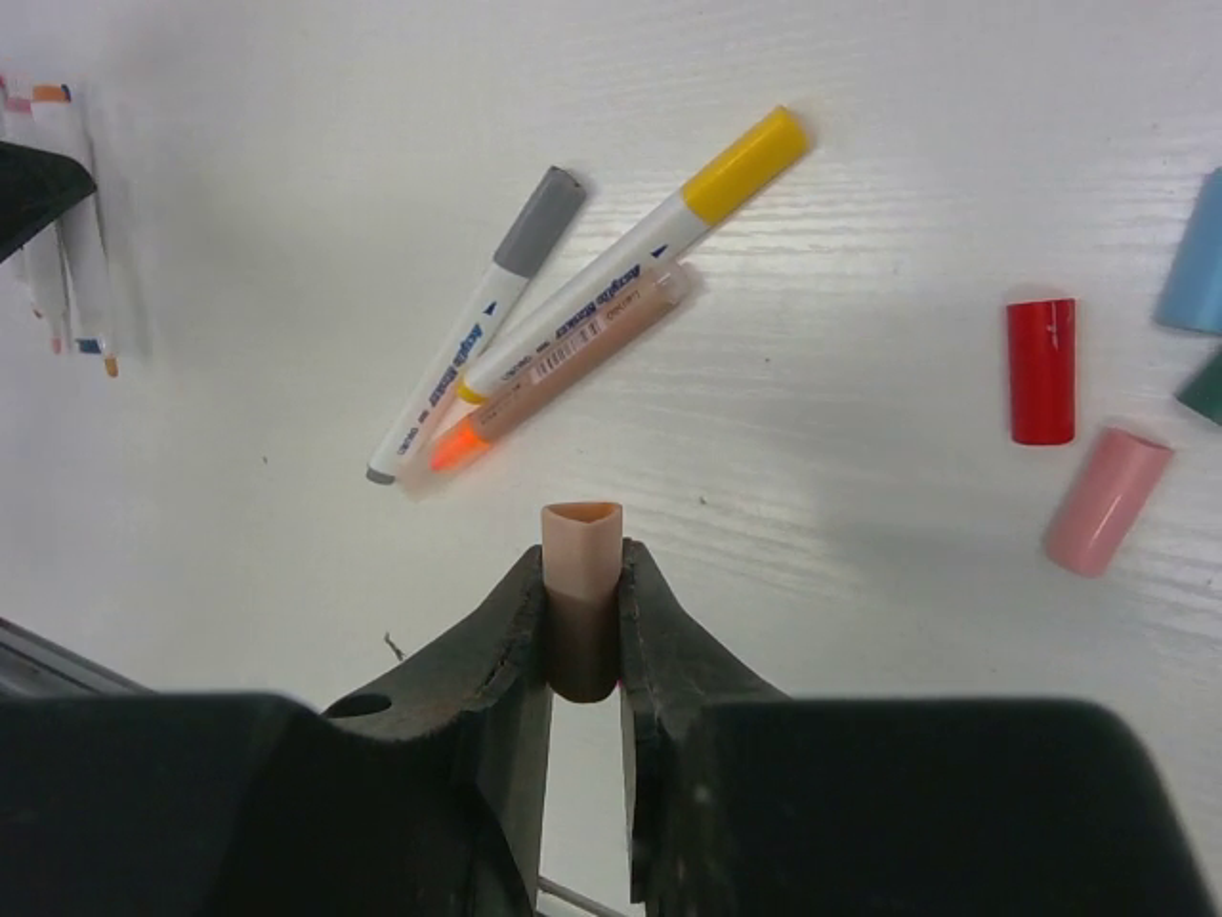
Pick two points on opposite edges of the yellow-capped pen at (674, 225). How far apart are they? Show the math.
Actual size ≈ 12.3 cm
Edges: (462, 398), (801, 122)
Size in the image = √((801 − 462)² + (398 − 122)²) = 437 px
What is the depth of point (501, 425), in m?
0.228
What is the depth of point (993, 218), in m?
0.160
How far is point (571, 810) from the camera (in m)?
0.250
